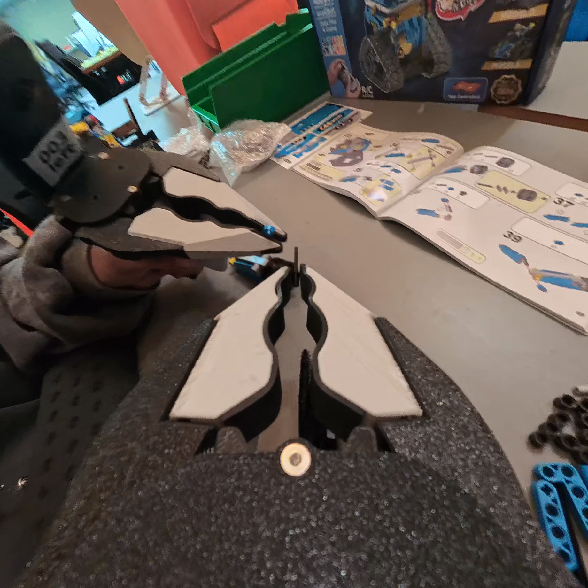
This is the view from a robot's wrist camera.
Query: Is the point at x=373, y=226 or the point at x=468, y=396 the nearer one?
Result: point at x=468, y=396
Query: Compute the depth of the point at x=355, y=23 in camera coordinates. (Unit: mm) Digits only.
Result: 364
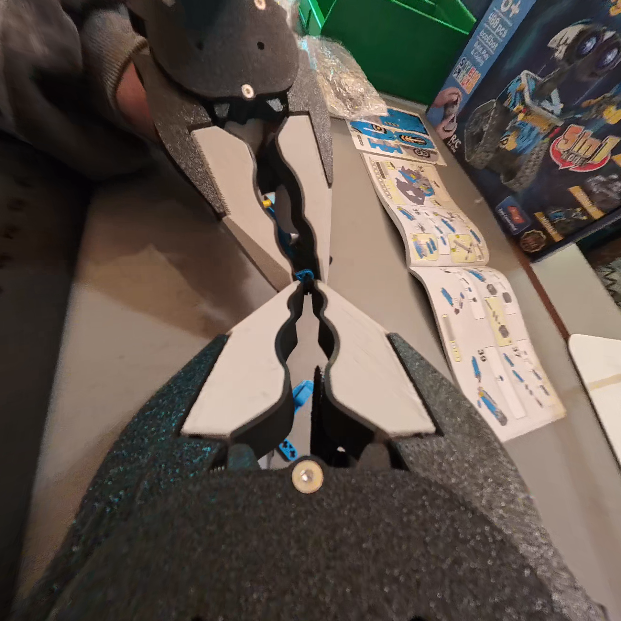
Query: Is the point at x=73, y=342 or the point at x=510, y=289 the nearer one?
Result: point at x=73, y=342
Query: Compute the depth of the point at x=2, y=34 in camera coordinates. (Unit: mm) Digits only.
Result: 148
